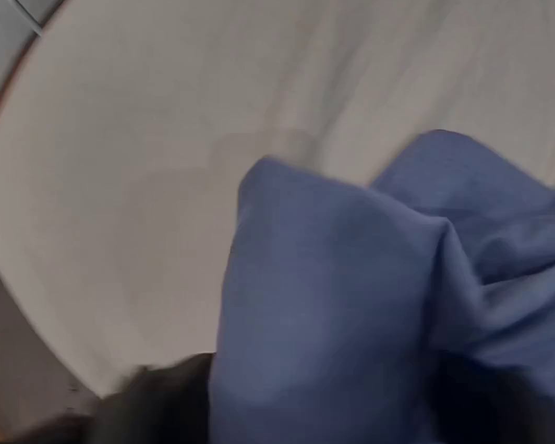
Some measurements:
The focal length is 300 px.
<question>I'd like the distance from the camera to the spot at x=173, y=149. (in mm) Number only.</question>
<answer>197</answer>
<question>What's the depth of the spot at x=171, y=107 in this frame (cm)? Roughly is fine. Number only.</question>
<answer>19</answer>
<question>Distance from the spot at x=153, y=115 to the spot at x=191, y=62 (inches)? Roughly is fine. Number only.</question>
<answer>2</answer>
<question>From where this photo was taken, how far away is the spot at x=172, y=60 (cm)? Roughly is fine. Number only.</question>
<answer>19</answer>
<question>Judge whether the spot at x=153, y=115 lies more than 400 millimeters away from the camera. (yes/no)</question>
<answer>No</answer>
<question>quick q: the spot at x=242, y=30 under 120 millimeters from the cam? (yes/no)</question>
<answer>No</answer>
